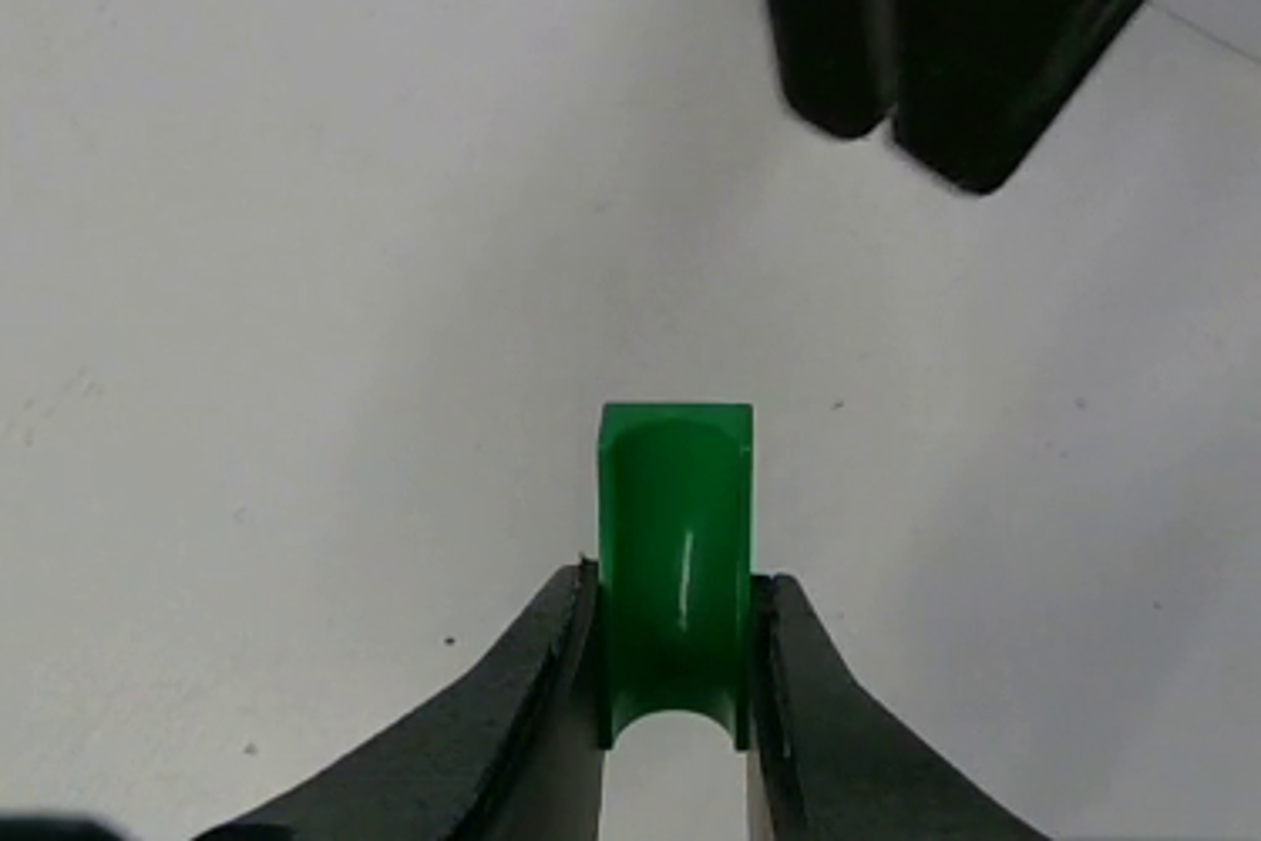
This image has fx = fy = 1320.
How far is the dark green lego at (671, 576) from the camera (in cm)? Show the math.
Real span ≈ 1.6 cm
Opposite edges: (596, 576), (751, 576)
Span in the image = 751 - 596 = 155 px
Distance = focal length * real span / span in the image = 1320 * 1.6 / 155 = 13.6 cm
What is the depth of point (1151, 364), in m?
0.374
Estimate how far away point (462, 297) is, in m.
0.378
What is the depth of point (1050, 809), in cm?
34.5
